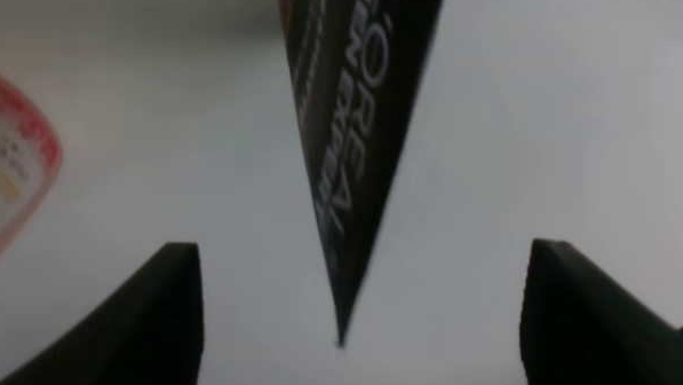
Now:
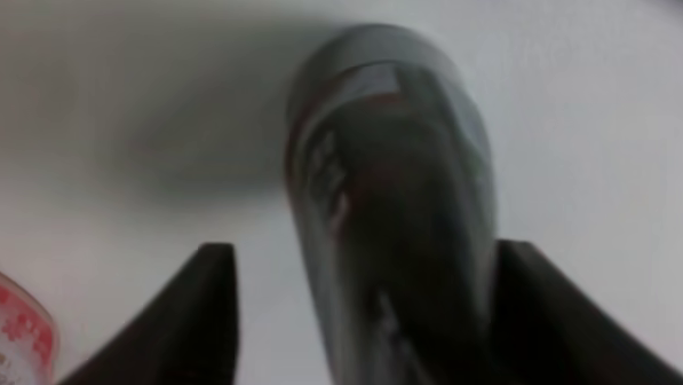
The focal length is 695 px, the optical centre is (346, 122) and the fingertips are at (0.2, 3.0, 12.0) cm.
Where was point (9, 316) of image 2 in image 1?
[23, 121]
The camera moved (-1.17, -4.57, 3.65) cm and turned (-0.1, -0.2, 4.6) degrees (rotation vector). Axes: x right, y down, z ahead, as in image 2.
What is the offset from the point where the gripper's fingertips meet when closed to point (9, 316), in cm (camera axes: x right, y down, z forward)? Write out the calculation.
Match in image 1: (23, 121)
Lens distortion: small
With the camera's turn undone = (23, 121) rotated by (0.1, 0.2, -4.6) degrees = (27, 146)
Parallax in y = 146 - 316 = -170 px
Pixels from centre = 146 - 122 = 24 px
Depth = (focal length * move down - pixels from centre * move ahead) / parallax = (695 * (-4.57) - 24 * 3.65) / (-170) = (-3176.15 - 87.6) / (-170) = -3263.75 / (-170) = 19.2 cm
Right of the camera = (x - centre x) * depth / focal length = (9 - 346) * 19.2 / 695 = -9.3 cm
Down from the camera = (y - centre y) * depth / focal length = (316 - 122) * 19.2 / 695 = 5.4 cm
From the fingertips = (right, down, depth) - fingertips = (-9.3, 5.4, 19.2) - (0.2, 3.0, 12.0) = (-9.5, 2.4, 7.2) cm
Between the fingers? no
